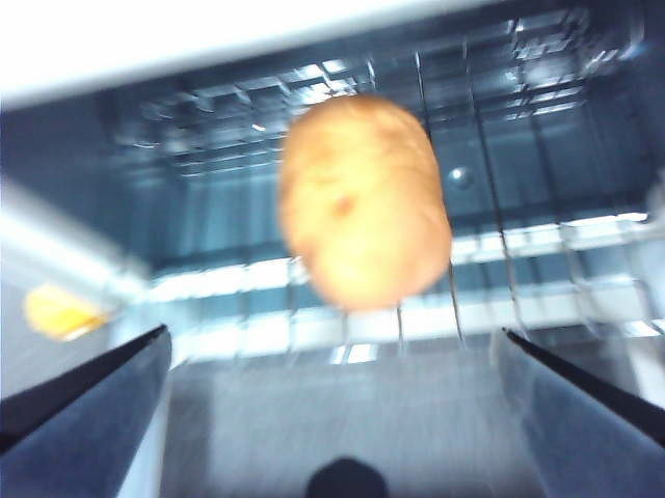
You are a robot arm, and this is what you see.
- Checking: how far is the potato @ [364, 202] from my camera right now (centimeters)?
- Looks like 16.2 centimeters.
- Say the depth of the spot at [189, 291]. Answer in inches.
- Its depth is about 9.9 inches.
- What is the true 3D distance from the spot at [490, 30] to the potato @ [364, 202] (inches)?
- The distance is about 5.9 inches.
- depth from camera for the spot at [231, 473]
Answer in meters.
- Looks like 0.258 meters.
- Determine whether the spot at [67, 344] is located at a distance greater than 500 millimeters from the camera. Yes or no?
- no
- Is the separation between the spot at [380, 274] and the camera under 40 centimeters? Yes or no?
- yes
